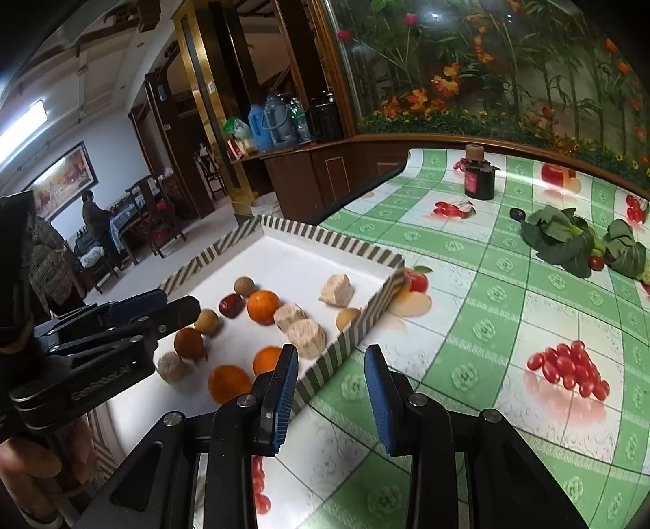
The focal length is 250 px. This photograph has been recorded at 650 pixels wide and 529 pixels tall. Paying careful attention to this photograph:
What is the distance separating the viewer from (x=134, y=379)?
0.080m

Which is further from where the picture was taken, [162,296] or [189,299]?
[162,296]

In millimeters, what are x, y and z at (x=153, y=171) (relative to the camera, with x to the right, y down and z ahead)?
(-3052, -2074, 3271)

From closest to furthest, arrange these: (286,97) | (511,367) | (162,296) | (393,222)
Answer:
(511,367), (162,296), (393,222), (286,97)

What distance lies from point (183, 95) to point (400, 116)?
439.6 cm

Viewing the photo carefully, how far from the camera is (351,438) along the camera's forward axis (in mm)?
144

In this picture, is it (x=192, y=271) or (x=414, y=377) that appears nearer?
(x=414, y=377)

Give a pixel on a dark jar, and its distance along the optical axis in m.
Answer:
[479,179], 0.326 m

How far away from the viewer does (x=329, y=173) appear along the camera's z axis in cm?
133.3

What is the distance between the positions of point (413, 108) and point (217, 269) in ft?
3.897

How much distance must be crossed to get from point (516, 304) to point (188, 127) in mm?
4650

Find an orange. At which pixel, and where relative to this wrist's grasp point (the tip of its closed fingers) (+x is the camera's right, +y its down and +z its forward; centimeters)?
[264,305], offset (-5.8, -2.2, 9.4)

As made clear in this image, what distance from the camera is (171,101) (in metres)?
2.233

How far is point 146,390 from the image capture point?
195 mm

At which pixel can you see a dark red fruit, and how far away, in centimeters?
(230,305), 24.4 centimeters

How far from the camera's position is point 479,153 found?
1.006ft

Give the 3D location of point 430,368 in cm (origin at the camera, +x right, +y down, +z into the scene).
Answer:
(7.7, 5.9, 17.0)

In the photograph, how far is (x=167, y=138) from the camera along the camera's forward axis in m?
2.411

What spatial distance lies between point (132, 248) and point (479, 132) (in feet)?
13.276

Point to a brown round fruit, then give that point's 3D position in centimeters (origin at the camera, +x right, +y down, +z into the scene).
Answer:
[244, 285], at (-8.7, -0.4, 25.8)

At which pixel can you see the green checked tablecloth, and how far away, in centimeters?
(487,325), 18.1 centimeters

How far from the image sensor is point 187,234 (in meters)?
2.838
